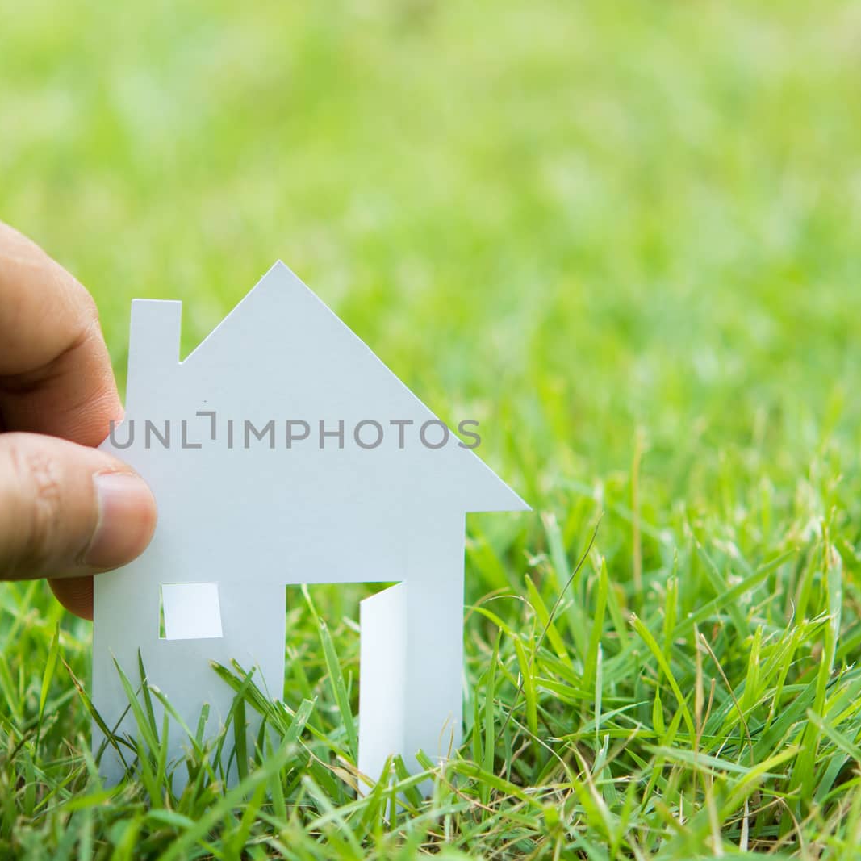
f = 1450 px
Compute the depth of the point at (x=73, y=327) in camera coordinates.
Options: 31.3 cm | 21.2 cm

21.2 cm

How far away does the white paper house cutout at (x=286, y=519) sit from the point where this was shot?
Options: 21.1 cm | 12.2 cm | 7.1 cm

21.1 cm

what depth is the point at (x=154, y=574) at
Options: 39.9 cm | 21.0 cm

21.0 cm

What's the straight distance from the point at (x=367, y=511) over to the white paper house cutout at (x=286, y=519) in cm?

1.2 cm

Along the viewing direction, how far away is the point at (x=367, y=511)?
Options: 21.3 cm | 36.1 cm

21.3 cm

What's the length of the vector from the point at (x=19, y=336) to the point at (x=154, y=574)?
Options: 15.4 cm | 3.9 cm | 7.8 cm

3.9 cm

